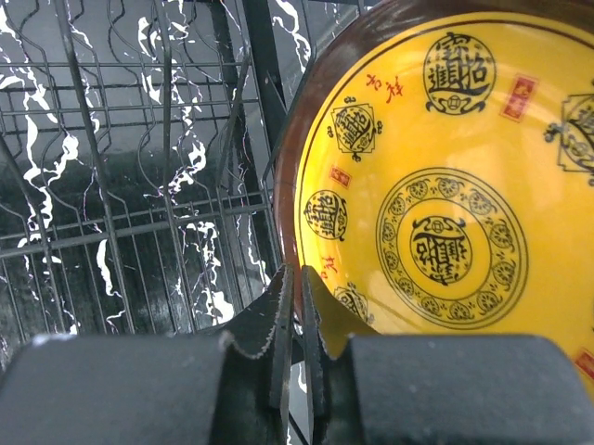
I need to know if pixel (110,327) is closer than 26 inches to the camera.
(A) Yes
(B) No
(A) Yes
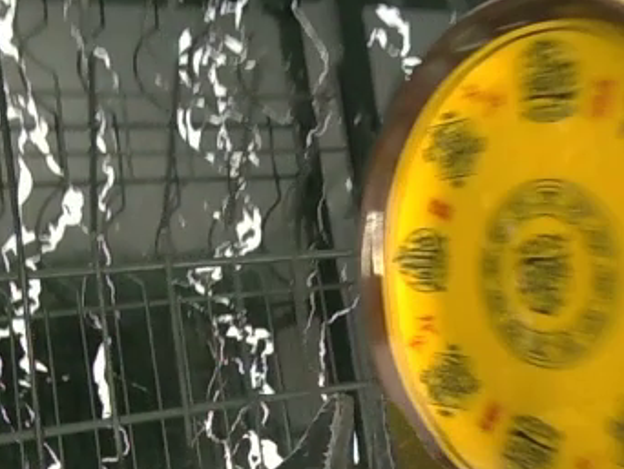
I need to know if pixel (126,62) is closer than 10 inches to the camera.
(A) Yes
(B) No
(B) No
